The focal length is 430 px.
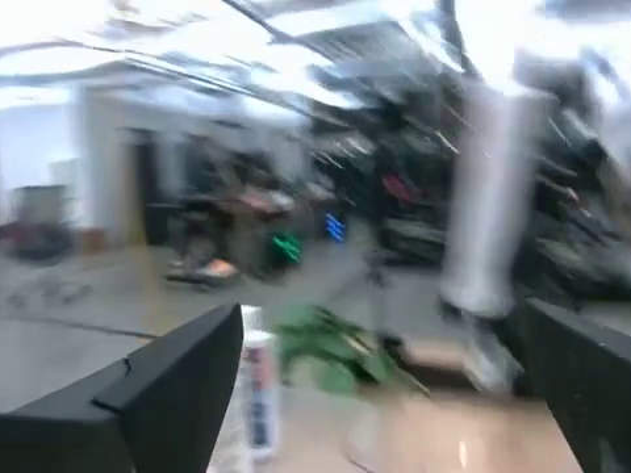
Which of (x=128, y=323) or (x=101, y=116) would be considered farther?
(x=101, y=116)

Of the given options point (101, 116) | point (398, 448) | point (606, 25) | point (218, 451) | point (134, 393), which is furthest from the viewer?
point (101, 116)

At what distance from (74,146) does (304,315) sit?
4933 mm

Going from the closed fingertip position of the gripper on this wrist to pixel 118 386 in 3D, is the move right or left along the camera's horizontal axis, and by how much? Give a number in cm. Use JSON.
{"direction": "left", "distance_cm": 4.6}

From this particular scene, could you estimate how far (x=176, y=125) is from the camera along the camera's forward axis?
15.446 ft

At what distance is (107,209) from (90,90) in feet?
4.17

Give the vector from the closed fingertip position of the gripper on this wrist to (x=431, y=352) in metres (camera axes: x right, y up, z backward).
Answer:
(0.199, -0.194, -0.662)

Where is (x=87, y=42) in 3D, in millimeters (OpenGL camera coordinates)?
(-2263, 1931, -4350)

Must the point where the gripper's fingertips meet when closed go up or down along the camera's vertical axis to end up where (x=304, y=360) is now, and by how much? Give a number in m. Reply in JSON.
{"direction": "down", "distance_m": 0.155}

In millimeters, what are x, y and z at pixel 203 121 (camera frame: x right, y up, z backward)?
(-1216, 1253, -4718)

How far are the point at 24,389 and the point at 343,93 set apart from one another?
3.81m

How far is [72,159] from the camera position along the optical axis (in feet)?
15.47

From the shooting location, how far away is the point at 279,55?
14.948ft

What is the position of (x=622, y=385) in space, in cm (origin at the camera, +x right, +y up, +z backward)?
(5.3, -2.6, -6.9)

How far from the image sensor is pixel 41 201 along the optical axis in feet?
13.90

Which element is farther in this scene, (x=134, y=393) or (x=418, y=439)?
(x=418, y=439)

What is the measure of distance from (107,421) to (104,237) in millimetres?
5351

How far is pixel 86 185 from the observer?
4.77m

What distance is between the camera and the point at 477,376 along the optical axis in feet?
2.15

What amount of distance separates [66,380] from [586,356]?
3.07 m

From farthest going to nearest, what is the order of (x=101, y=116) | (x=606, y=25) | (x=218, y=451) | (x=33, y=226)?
(x=101, y=116) → (x=33, y=226) → (x=606, y=25) → (x=218, y=451)

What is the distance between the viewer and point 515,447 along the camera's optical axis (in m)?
0.51

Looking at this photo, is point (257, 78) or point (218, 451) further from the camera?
point (257, 78)

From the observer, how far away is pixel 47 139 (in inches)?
183.52

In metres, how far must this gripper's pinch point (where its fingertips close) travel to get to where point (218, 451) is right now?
0.39

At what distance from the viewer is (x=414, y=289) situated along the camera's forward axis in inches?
156.37

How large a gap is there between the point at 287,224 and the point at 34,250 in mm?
2499
